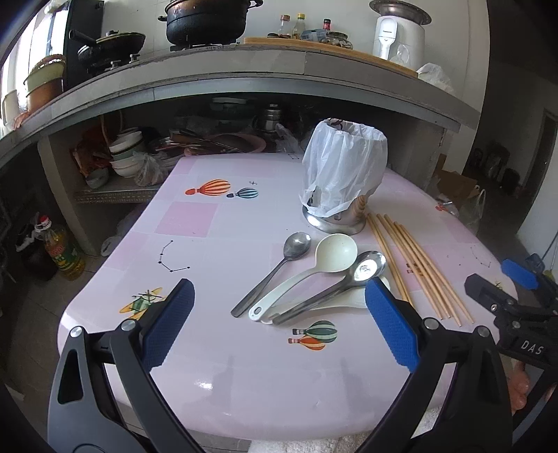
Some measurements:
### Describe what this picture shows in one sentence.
A gripper with black and blue fingers faces a pale pink table printed with hot air balloons, holding several large spoons, some long thin sticks and a bin lined with a white bag, beneath a curved grey counter with cookware on it.

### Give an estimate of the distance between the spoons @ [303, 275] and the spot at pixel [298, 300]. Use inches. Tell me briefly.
Around 1.2 in.

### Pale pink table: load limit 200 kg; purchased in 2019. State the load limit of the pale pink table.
200 kg

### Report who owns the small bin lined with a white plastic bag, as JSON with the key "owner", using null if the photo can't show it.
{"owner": null}

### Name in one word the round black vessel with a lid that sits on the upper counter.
Pot

